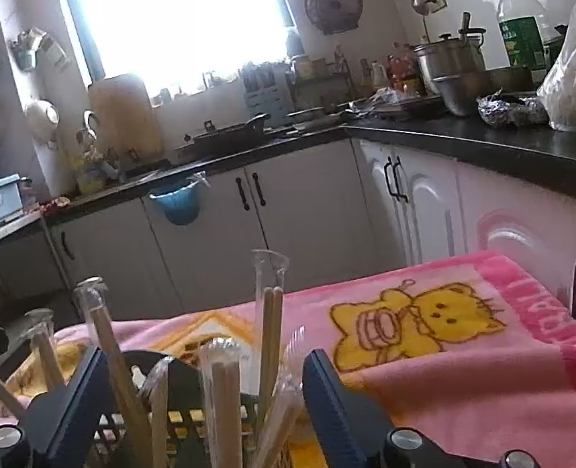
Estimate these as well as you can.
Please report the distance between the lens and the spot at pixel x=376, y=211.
approx. 4.7 ft
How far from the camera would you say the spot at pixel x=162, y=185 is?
approx. 4.8 ft
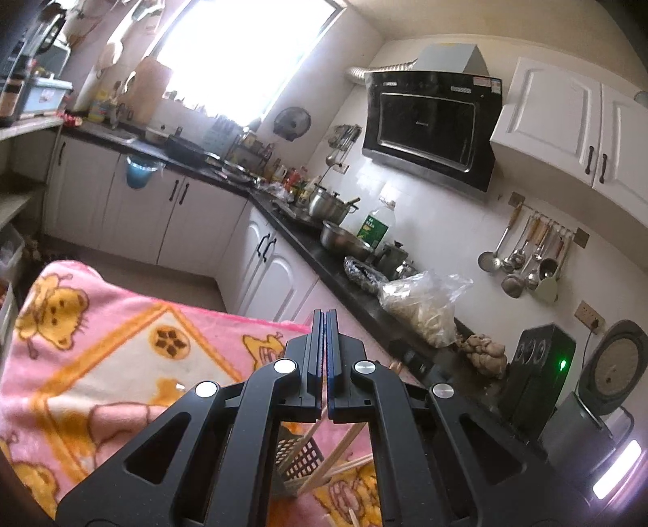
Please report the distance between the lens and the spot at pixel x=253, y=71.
approx. 4.9 ft
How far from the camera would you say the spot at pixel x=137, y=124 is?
approx. 3.8 ft
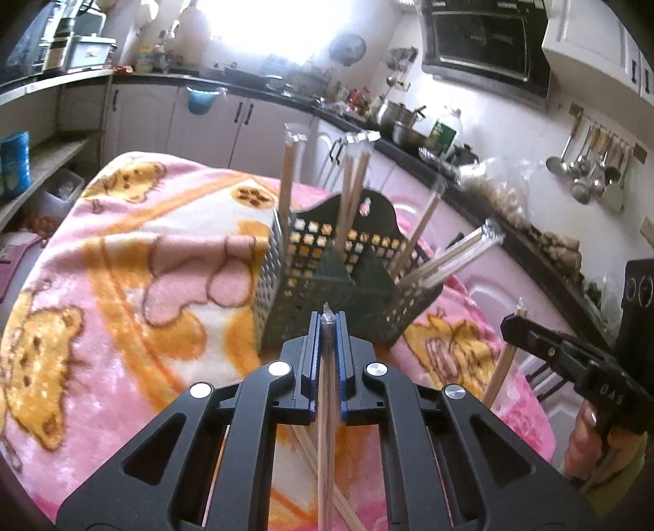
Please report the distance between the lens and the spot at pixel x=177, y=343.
approx. 0.7 ft
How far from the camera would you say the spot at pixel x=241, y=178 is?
approx. 1.7 ft
